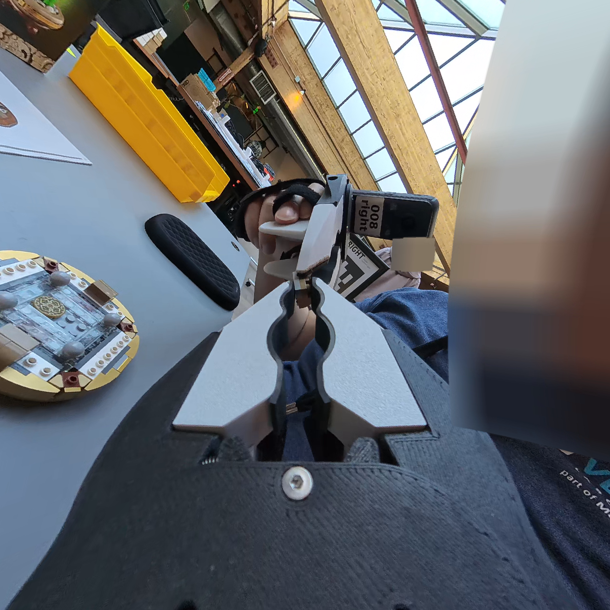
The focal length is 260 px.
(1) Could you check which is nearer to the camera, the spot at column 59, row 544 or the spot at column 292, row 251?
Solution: the spot at column 59, row 544
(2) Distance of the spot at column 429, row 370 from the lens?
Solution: about 7.9 centimeters
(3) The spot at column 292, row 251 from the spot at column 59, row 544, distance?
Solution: about 21.0 centimeters
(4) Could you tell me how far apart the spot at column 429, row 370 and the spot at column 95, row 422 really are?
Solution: about 19.4 centimeters
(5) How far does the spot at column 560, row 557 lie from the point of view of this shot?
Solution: about 13.8 centimeters
